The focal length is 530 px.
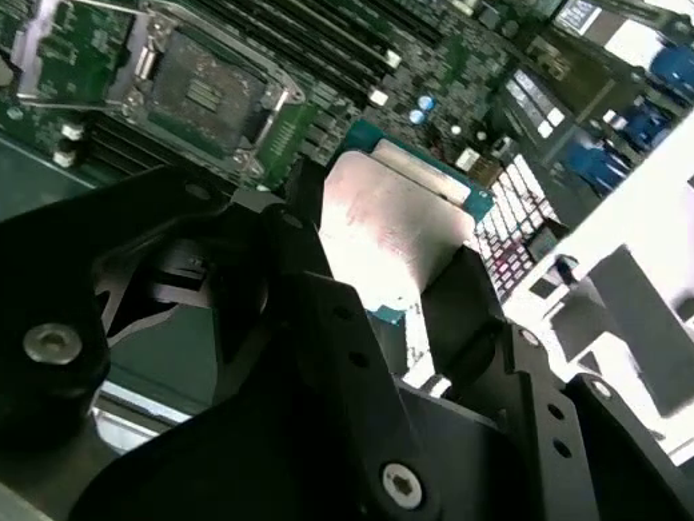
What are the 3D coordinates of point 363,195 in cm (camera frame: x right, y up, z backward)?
(0.5, 1.8, -14.4)

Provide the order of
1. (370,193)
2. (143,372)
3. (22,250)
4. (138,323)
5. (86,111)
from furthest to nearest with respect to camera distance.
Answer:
(143,372) → (86,111) → (370,193) → (138,323) → (22,250)

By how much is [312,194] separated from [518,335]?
6.0cm

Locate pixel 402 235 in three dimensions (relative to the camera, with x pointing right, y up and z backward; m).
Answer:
(0.016, 0.007, -0.150)

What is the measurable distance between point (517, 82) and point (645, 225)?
0.155 m

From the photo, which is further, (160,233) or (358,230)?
(358,230)

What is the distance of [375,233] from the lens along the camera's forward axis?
0.492 feet

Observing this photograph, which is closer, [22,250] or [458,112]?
[22,250]

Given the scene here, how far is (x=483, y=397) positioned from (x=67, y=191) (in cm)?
30.8

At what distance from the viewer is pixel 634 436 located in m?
0.100

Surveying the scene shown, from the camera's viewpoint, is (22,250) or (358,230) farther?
(358,230)

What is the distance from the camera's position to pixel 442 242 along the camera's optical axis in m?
0.151

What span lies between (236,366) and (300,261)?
0.076ft

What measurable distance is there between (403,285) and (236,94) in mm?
201

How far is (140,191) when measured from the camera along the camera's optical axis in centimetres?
10.1

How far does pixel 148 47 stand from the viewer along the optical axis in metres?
0.295

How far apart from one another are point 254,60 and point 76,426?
0.272 meters

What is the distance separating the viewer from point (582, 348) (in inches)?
14.69

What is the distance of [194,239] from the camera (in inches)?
4.09

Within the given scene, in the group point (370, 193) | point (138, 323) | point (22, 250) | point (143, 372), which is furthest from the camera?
point (143, 372)

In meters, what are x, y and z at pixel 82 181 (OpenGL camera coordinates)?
(-0.172, 0.052, -0.341)

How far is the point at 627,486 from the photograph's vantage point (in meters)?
0.094

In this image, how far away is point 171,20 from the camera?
0.289 metres
